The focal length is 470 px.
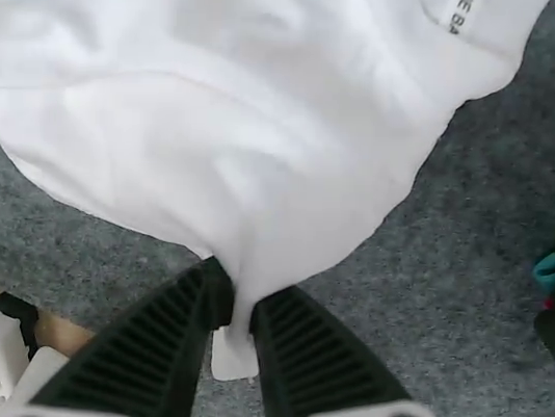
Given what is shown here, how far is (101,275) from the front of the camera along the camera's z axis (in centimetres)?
18.8

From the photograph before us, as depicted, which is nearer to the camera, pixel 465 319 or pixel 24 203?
pixel 24 203

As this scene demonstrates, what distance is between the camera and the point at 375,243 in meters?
0.184

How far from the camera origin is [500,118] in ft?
0.532

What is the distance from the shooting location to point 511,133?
16.5 centimetres

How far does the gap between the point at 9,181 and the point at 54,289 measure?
0.158 feet

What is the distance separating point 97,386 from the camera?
83 mm

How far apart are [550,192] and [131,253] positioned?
0.160 m

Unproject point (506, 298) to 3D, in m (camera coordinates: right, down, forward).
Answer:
(0.094, 0.037, 0.196)

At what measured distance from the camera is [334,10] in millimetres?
136

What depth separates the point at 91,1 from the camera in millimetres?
135

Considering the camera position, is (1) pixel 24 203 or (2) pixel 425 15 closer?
(2) pixel 425 15

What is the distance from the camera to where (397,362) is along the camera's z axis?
21.2 cm

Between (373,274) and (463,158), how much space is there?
0.056 m

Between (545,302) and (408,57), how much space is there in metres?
0.124

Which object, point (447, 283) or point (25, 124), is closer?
point (25, 124)

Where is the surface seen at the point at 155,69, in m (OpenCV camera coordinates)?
(-0.037, -0.042, 0.141)

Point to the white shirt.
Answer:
[236, 150]
